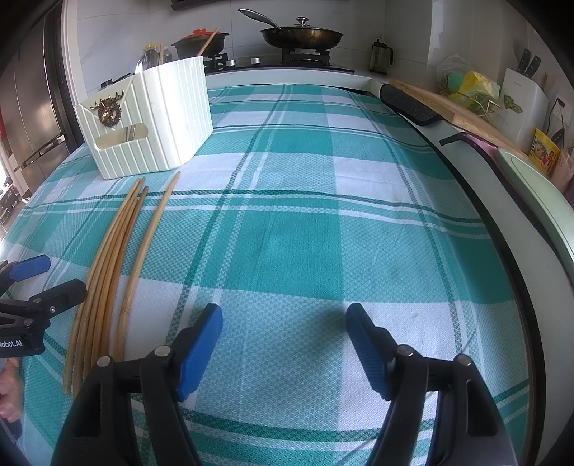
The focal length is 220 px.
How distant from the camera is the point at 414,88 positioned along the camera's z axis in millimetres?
311

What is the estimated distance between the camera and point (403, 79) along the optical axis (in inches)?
22.85

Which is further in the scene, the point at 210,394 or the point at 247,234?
the point at 247,234

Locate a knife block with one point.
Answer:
[520,97]

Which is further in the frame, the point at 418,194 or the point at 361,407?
the point at 418,194

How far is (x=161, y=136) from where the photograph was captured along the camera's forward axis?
18.5 cm

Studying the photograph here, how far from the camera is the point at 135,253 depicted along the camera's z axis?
0.145 meters

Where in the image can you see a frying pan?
(301, 36)

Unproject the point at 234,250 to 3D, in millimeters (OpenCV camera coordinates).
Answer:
(-33, 2, 147)

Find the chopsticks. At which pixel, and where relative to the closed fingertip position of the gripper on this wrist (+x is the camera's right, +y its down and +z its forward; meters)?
(108, 258), offset (-0.143, -0.028, 0.008)

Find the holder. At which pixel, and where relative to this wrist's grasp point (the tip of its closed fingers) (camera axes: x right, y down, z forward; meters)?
(151, 118), offset (-0.135, -0.167, 0.036)

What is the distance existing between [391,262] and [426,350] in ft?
0.213

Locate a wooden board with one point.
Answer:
[463,115]

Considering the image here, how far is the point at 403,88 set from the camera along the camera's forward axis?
317mm

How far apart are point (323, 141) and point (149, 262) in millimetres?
236

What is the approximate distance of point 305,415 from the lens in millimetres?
83

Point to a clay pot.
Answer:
(201, 41)

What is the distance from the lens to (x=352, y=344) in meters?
0.099

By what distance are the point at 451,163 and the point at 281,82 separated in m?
0.513

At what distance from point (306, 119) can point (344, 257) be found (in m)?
0.271

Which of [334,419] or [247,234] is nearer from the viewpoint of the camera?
[334,419]

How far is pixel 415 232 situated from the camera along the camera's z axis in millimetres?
155

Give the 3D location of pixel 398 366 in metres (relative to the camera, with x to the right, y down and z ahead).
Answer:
(0.042, 0.043, 0.064)
